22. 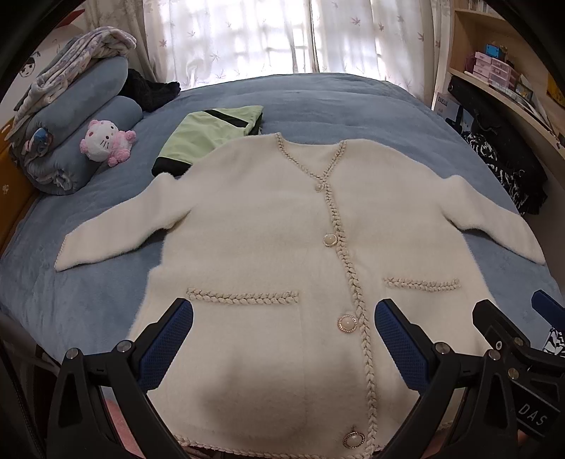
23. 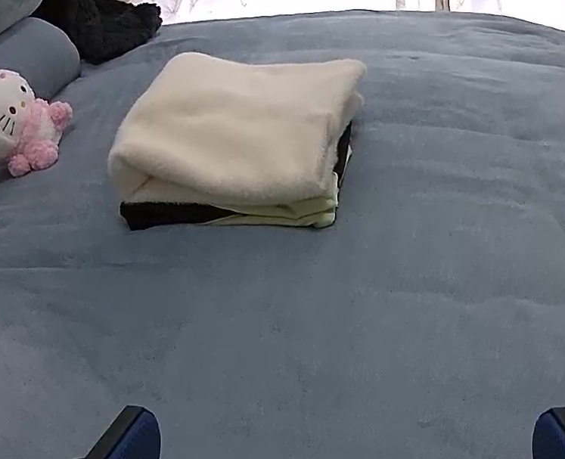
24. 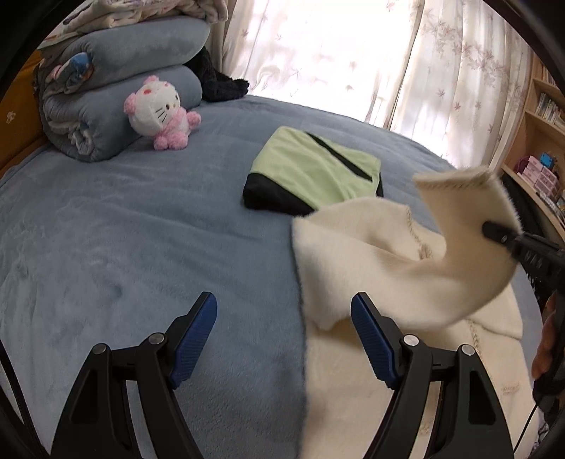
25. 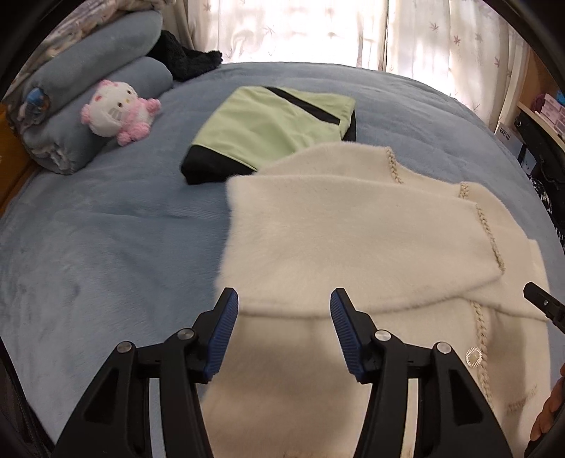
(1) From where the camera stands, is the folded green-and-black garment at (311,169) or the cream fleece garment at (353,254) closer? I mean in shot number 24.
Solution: The cream fleece garment
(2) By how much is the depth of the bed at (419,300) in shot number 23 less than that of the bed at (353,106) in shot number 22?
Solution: 0.233 meters
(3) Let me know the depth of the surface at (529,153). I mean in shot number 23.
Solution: 0.647 meters
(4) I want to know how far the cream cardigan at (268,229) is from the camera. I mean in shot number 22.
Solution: 0.341 meters
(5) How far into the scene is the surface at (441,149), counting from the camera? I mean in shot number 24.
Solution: 1.062 meters
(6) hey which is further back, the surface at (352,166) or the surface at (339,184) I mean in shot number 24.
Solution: The surface at (352,166)
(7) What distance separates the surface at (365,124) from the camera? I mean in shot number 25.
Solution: 0.419 meters
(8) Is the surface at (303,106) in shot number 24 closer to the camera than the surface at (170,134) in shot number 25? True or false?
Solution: False
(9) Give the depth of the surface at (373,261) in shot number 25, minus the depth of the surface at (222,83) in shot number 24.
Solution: -0.625 meters
